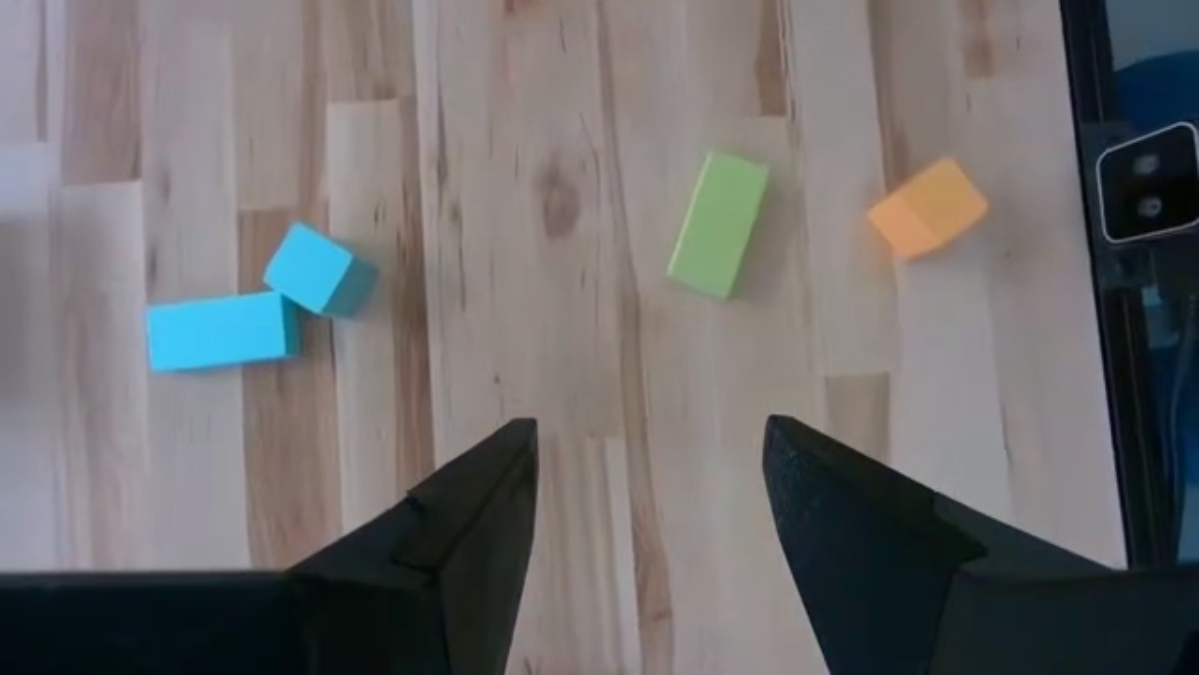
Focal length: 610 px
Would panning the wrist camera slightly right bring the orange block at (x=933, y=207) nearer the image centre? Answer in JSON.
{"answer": "yes"}
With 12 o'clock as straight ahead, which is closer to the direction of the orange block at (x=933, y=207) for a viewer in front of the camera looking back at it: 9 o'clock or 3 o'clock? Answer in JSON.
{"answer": "9 o'clock"}
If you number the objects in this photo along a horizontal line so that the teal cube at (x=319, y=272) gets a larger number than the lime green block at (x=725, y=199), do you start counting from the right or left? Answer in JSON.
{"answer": "right"}
